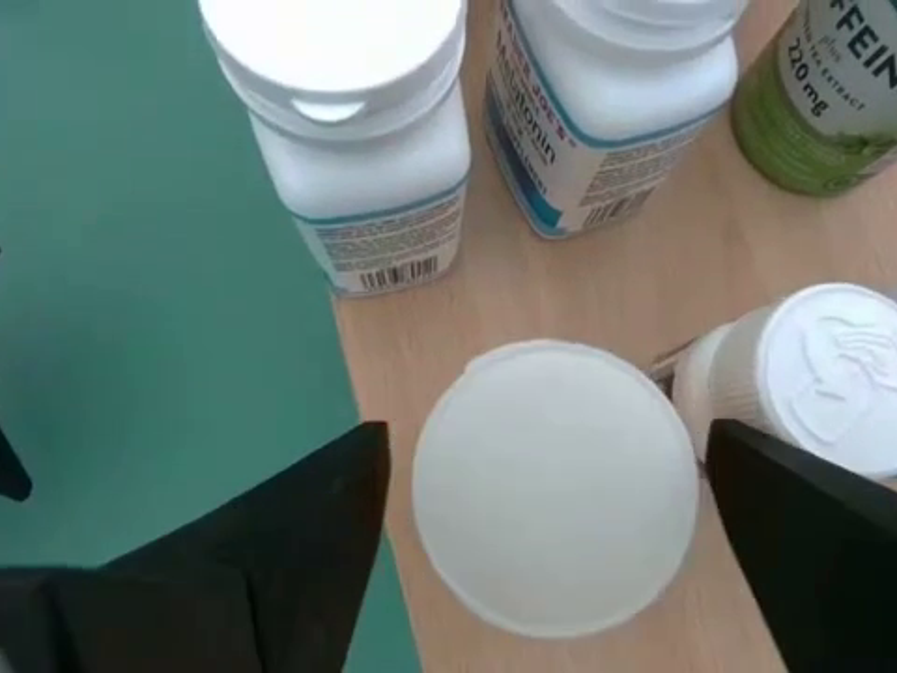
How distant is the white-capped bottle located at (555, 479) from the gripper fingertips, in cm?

1.8 cm

